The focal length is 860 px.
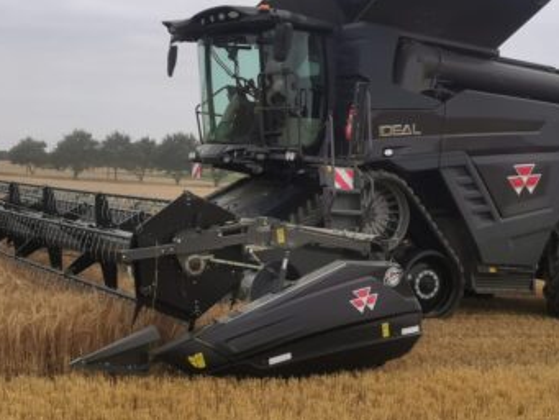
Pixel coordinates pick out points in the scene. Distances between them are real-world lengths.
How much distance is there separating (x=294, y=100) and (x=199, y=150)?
117 centimetres

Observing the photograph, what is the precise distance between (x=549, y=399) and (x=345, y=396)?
111 cm

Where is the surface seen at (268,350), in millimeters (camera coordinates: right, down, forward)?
(-58, 724, 4435)

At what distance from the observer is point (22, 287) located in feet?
19.7

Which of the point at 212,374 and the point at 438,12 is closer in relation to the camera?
the point at 212,374

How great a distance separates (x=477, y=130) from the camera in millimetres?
7718

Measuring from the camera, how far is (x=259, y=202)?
25.3 ft

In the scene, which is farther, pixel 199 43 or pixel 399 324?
pixel 199 43

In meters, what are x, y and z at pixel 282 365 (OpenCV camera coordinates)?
(0.02, 0.81, 4.49)

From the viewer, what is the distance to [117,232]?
5574 millimetres

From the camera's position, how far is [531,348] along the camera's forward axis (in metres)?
6.33

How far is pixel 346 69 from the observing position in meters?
7.36

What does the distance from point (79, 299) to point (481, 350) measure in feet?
9.39

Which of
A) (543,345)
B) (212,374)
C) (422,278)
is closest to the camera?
(212,374)

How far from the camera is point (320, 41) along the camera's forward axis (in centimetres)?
737

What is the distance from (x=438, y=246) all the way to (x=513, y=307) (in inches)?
63.5

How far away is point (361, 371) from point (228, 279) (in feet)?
3.04

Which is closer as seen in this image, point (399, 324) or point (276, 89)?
point (399, 324)

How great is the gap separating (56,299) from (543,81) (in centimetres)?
519

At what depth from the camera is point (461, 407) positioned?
165 inches

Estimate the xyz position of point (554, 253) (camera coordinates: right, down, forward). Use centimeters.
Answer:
(272, 43, 837)

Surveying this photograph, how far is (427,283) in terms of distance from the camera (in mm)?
7666

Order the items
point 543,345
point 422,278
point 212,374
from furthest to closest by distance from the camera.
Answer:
point 422,278, point 543,345, point 212,374
